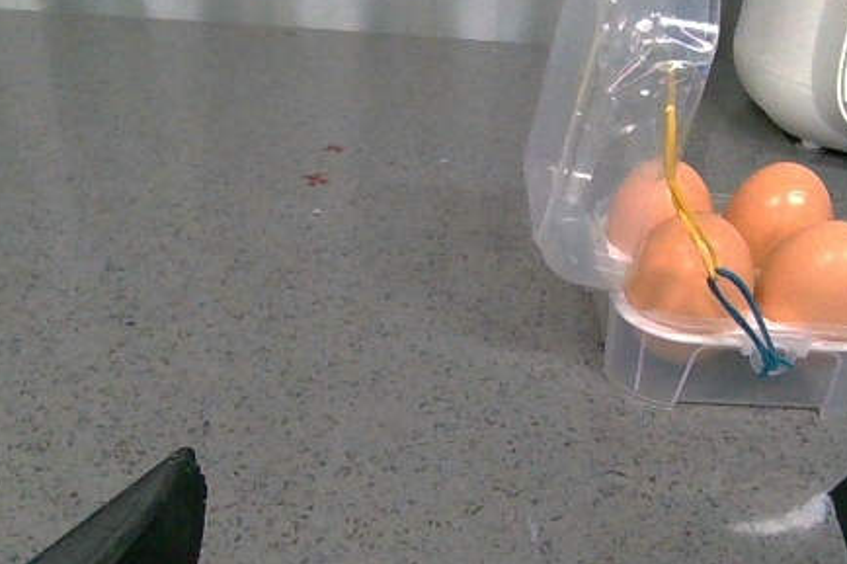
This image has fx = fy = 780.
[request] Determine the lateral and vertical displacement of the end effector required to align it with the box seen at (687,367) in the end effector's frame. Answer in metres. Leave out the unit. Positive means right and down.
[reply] 0.070, 0.076
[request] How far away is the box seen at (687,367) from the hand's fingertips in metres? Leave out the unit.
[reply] 0.173
